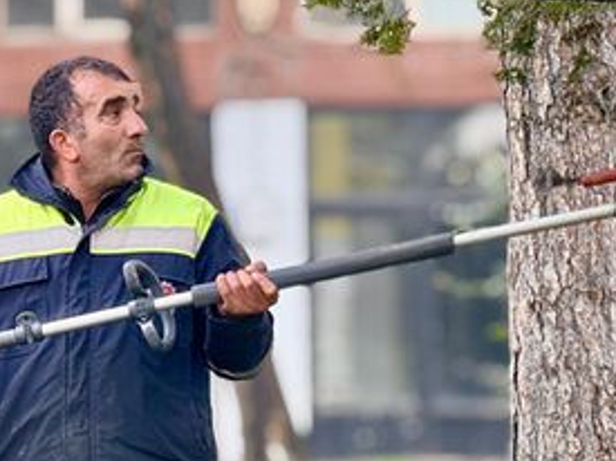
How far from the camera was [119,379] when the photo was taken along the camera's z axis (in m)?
13.6

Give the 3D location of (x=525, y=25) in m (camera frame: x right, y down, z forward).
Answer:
(0.50, -0.48, 14.27)

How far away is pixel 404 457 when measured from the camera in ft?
204

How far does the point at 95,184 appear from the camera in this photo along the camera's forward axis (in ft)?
45.7

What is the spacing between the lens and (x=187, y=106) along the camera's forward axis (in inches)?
1858

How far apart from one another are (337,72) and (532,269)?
4657 centimetres

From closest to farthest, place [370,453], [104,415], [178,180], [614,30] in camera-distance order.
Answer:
[104,415], [614,30], [178,180], [370,453]

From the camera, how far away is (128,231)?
13827 mm

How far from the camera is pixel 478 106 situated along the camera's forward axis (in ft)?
208

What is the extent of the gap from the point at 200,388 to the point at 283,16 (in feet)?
164

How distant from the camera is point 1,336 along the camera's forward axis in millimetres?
13187

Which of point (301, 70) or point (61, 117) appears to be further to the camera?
point (301, 70)

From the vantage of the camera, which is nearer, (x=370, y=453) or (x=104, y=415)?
(x=104, y=415)

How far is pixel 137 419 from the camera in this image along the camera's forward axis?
13588 millimetres

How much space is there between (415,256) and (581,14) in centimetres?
199

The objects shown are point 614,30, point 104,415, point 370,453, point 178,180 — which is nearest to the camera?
point 104,415

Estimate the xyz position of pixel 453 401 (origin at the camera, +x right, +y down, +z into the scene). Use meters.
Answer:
(1.49, 1.76, 63.04)

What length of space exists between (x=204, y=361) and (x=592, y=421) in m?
3.98

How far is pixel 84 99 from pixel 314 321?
165 ft

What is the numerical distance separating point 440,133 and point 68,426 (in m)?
50.1

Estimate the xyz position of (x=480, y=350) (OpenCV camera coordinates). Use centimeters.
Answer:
(177, 123, 6310)

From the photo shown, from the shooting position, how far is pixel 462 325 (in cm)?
6340

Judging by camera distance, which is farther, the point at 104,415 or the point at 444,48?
the point at 444,48
